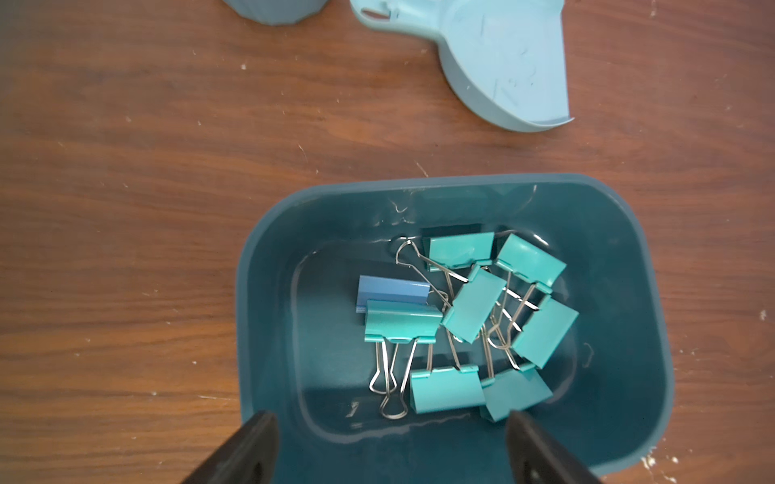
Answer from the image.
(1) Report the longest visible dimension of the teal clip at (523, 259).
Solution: 5.1 centimetres
